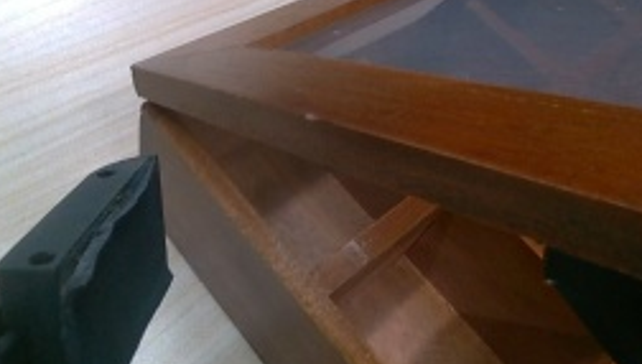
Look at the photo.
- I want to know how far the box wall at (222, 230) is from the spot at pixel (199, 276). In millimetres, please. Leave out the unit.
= 43
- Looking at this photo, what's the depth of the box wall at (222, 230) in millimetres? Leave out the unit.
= 139
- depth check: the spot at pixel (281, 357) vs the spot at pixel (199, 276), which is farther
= spot at pixel (199, 276)
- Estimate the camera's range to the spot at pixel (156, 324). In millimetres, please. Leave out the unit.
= 168
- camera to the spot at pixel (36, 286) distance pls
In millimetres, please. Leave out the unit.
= 64
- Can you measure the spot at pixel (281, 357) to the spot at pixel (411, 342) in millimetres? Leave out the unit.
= 53
